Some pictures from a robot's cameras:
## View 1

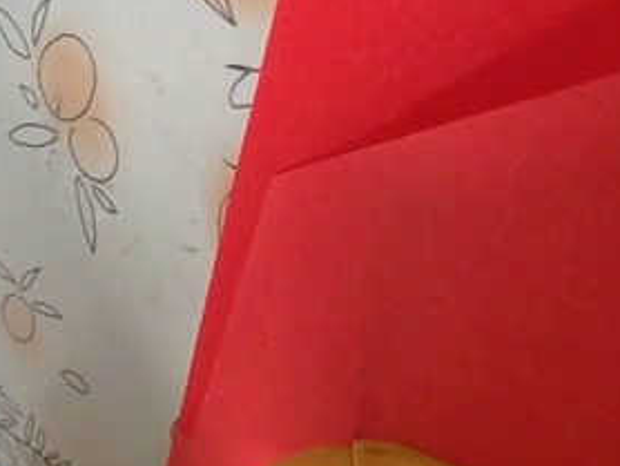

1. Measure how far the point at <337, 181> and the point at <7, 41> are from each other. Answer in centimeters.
6.2 cm
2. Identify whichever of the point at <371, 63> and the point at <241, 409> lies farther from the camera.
the point at <241, 409>
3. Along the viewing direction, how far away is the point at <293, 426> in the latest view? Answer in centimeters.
9.9 cm
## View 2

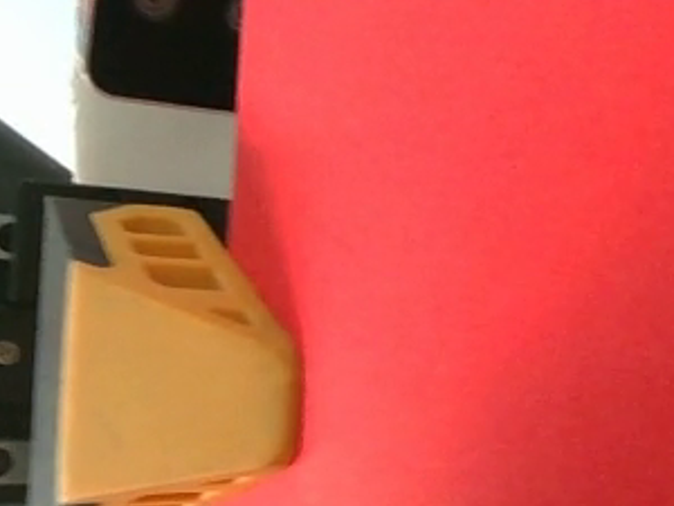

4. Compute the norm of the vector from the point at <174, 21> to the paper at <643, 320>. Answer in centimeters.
13.6 cm
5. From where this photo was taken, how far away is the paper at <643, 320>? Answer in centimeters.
6.5 cm
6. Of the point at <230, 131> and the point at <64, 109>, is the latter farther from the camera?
yes
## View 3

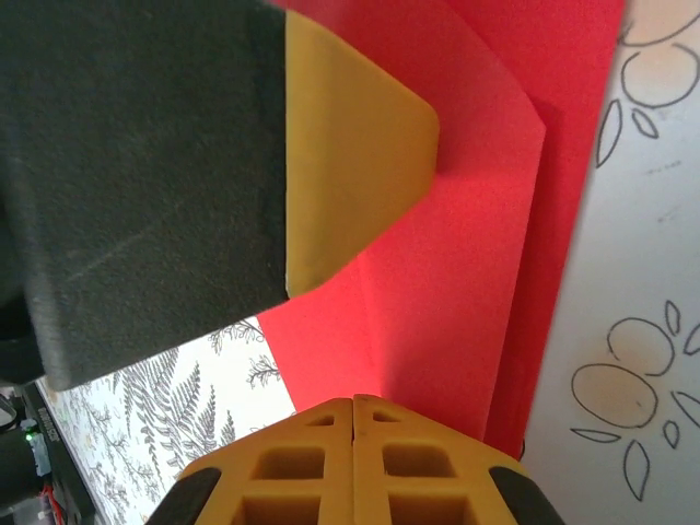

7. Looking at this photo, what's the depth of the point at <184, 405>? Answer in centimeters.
19.1 cm
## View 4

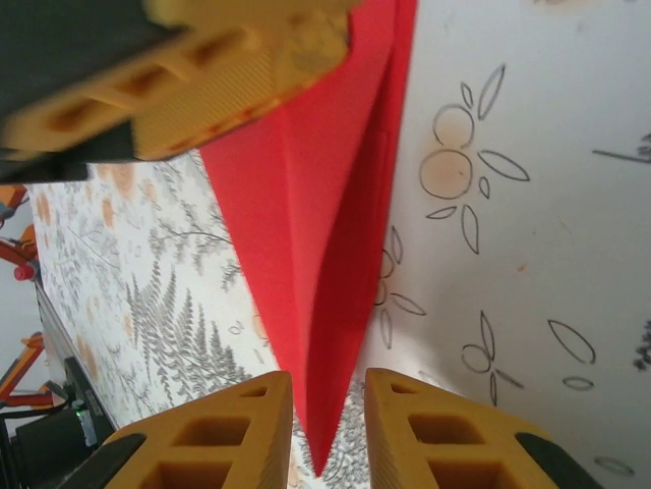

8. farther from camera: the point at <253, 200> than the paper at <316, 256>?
yes
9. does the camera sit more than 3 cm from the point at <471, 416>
yes
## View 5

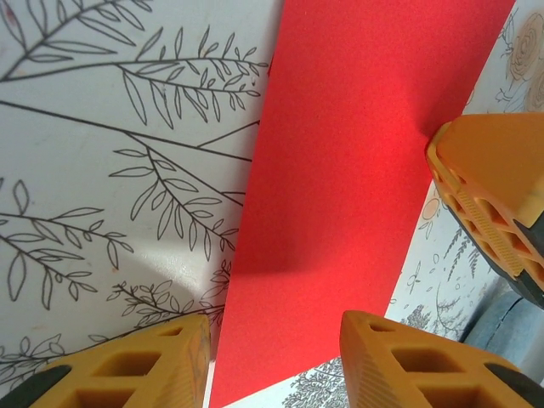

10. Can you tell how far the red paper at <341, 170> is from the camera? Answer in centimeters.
10.5 cm
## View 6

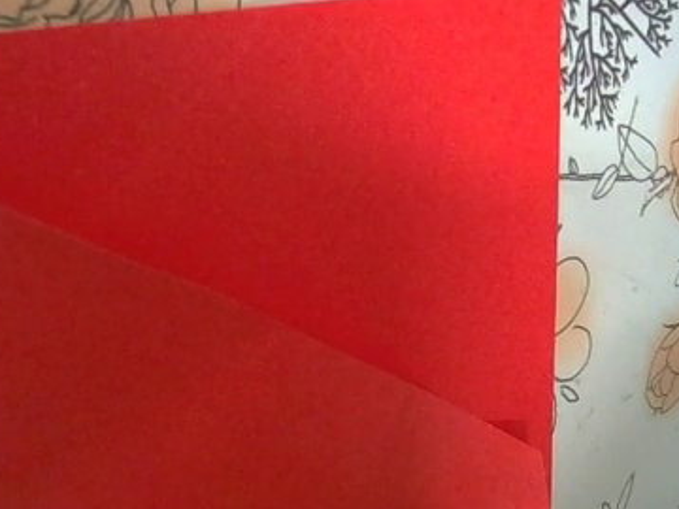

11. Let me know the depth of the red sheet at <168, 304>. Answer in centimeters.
6.8 cm
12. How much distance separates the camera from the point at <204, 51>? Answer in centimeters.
6.6 cm
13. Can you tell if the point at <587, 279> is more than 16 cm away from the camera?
no
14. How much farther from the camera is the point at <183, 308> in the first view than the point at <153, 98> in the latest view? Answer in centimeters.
4.8 cm
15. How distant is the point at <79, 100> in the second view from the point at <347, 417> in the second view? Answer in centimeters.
11.0 cm
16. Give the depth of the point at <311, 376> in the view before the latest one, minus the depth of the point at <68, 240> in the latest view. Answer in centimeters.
8.8 cm
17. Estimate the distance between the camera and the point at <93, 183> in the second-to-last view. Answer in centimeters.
6.6 cm
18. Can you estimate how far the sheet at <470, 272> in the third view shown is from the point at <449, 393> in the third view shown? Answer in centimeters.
2.8 cm
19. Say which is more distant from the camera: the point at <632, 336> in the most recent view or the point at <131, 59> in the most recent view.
the point at <632, 336> in the most recent view
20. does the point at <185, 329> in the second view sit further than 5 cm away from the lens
yes
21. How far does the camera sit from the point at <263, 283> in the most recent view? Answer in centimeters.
7.4 cm
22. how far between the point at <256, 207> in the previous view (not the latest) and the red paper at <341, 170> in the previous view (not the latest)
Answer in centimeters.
3.2 cm
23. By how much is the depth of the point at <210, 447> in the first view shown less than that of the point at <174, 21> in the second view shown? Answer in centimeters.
6.8 cm
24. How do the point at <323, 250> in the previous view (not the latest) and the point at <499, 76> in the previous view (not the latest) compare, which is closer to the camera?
the point at <323, 250> in the previous view (not the latest)
